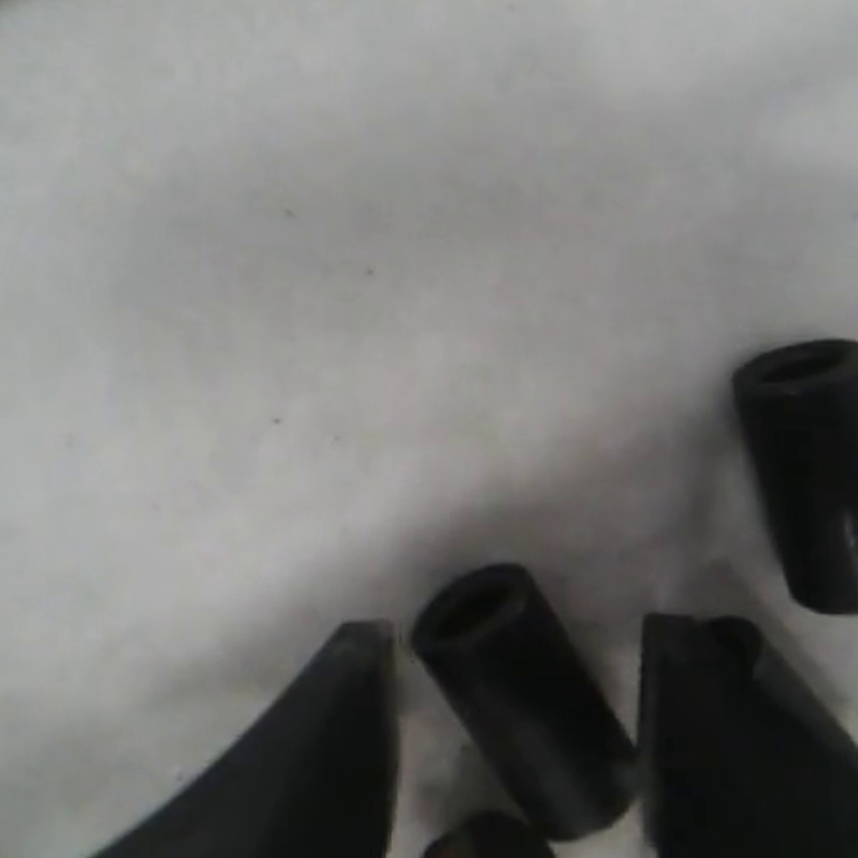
Length of the straddled sleeve? Use cm. Digits only.
3.8
Please work out how wide the straddled sleeve is. Use cm. Digits only.
1.8
Please tell me the depth of the straddled sleeve as seen from the camera. Use cm. Digits only.
12.1
